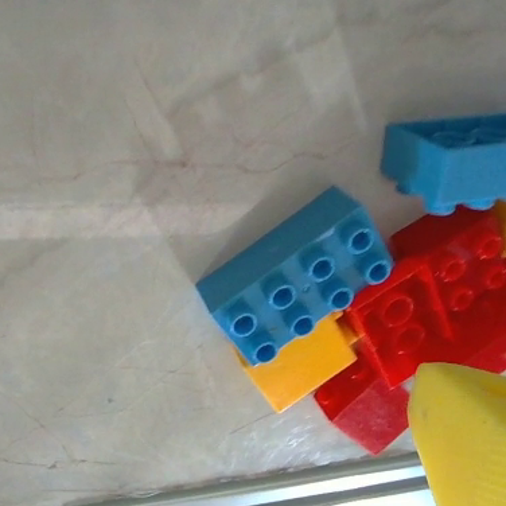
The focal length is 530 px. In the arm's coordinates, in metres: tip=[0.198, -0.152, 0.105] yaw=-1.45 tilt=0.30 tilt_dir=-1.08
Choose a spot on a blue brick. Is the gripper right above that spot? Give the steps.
Blue brick: pixel (302, 272)
Going straight down, the gripper lands at: (104, 211)
Gap right in the picture ≈ 0.064 m
Gap up in the picture ≈ -0.022 m
Picture right, in the arm's axes = (cos(yaw), sin(yaw)) = (cos(-1.45), sin(-1.45)) = (0.121, -0.993)
Picture up, in the arm's axes = (-sin(yaw), cos(yaw)) = (0.993, 0.121)
Move = gap right × picture right + gap up × picture up = 0.064 × (0.121, -0.993) + (-0.022) × (0.993, 0.121) = (-0.014, -0.066) m
New position = tip + move = (0.198, -0.152) + (-0.014, -0.066) = (0.184, -0.218) m
Length of the move = √((-0.014)² + (-0.066)²) = 0.067 m
Lined up (within 0.02 m)? 0.067 ≥ 0.02, so no
